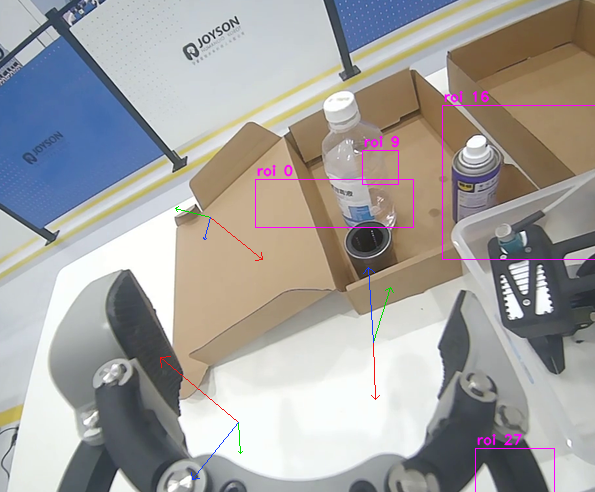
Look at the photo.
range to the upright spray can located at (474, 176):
30.2 centimeters.
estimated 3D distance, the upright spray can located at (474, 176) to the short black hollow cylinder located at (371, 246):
12.1 centimeters.
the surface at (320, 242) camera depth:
36.4 centimeters.
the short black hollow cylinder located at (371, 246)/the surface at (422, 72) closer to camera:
The short black hollow cylinder located at (371, 246).
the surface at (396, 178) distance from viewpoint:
46.1 centimeters.
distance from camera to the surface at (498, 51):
48.0 centimeters.
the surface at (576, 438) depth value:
16.5 centimeters.
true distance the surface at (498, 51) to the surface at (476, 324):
55.6 centimeters.
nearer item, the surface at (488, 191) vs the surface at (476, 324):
The surface at (476, 324).
